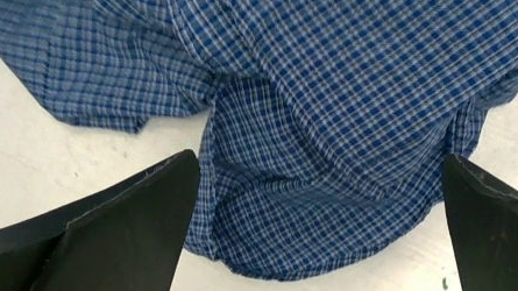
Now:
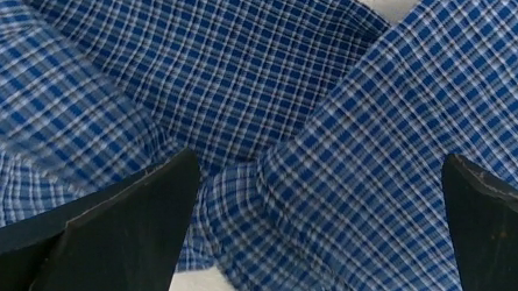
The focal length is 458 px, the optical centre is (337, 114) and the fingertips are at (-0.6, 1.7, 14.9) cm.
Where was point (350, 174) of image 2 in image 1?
[279, 1]
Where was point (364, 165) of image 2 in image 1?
out of view
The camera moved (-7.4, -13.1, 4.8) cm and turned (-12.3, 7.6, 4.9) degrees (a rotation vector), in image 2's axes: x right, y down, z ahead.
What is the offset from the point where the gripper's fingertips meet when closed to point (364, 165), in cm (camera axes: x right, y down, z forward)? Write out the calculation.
Match in image 1: out of view, so can't triangulate
Estimated depth ≈ 16.1 cm
Right of the camera = (x - centre x) * depth / focal length = (364 - 337) * 16.1 / 458 = 0.9 cm
Down from the camera = (y - centre y) * depth / focal length = (165 - 114) * 16.1 / 458 = 1.8 cm
From the fingertips = (right, down, depth) - fingertips = (0.9, 1.8, 16.1) - (-0.6, 1.7, 14.9) = (1.5, 0.1, 1.2) cm
Between the fingers? maybe
